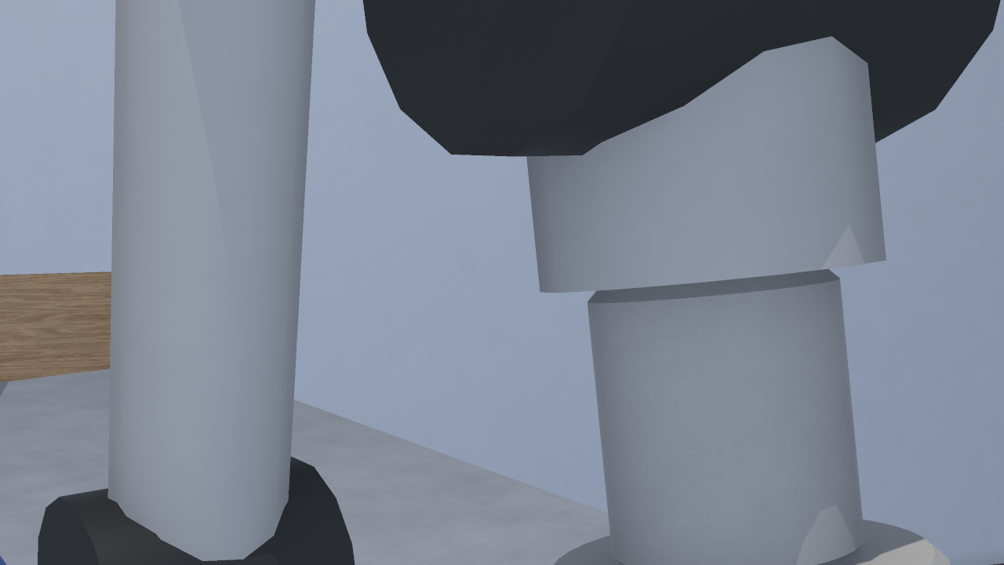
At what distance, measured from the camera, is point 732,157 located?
8.76 inches

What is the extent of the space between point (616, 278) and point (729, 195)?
0.083 ft

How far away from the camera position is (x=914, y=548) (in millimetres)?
251

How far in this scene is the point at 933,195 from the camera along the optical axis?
2952 mm

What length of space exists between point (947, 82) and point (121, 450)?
0.326 metres

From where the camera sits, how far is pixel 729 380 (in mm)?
232

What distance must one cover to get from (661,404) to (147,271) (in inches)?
10.12

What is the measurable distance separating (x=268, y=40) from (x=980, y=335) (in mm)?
2898

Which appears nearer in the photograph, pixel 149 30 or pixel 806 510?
pixel 806 510

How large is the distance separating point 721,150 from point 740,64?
1.5cm

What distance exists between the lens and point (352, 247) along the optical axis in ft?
8.456

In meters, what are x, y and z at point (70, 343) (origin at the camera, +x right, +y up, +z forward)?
(-0.694, -0.098, 2.022)

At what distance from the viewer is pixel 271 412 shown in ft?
1.537

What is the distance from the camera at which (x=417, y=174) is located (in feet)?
8.518

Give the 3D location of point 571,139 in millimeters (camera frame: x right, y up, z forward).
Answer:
(12, 25, 223)

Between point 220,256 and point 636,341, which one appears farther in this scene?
point 220,256

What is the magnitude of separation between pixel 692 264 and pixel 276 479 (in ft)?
0.961

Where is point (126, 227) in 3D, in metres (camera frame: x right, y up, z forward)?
(-0.132, 0.019, 0.442)

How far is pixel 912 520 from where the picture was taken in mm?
3053

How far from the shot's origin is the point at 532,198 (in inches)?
10.04
